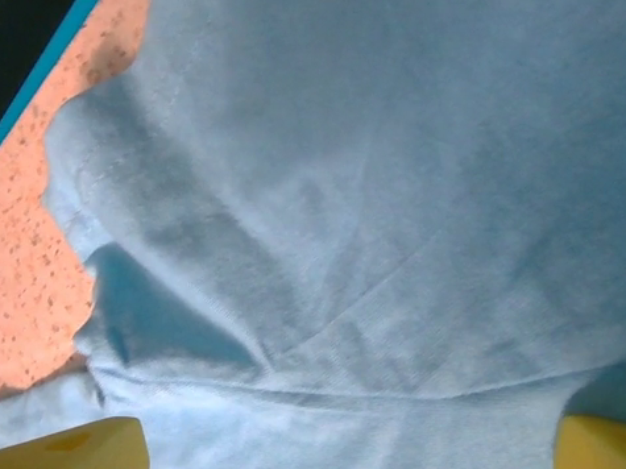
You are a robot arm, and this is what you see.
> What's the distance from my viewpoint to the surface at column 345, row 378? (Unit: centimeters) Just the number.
12.1
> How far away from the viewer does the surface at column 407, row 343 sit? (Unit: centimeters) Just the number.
10.9
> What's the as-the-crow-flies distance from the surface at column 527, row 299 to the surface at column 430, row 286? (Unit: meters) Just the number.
0.019
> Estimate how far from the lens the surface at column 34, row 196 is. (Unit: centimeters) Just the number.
19.7
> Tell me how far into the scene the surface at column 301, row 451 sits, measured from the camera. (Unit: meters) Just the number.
0.133
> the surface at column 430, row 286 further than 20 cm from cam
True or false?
false
